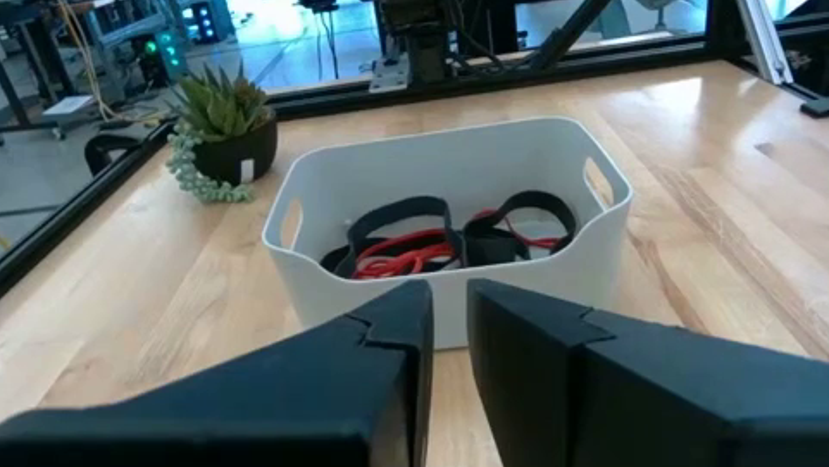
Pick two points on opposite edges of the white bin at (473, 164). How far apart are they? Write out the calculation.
Real size ≈ 18.0 cm
Opposite edges: (276, 263), (626, 213)
Size in the image = √((626 − 276)² + (263 − 213)²) = 354 px
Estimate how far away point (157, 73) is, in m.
4.225
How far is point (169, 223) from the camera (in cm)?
52.8
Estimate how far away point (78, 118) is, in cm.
380.7
